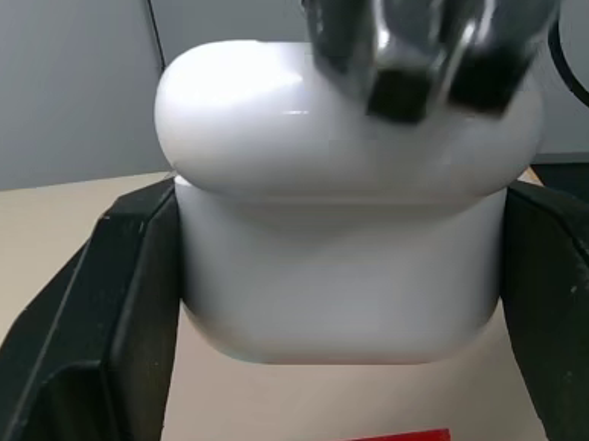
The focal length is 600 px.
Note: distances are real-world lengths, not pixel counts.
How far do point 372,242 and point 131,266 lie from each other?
32 mm

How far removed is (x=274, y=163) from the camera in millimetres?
70

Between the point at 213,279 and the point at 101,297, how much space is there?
0.89 inches

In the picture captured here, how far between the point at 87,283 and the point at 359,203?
3.4 centimetres

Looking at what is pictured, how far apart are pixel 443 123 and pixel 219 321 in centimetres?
4.3

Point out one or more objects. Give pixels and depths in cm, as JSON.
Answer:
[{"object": "white case", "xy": [341, 256], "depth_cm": 8.4}]

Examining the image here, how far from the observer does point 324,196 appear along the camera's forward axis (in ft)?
0.243

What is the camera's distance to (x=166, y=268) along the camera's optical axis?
0.082m

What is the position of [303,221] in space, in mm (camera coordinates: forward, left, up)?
(82, -1, 0)

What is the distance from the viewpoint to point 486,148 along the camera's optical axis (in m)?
0.068

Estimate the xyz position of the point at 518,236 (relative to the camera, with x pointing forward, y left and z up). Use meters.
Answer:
(0.085, -0.031, -0.002)

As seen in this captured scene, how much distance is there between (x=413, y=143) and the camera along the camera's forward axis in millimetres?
69

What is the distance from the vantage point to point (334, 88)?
0.221 ft

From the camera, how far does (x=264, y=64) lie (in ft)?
0.224

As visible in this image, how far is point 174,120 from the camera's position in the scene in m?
0.069
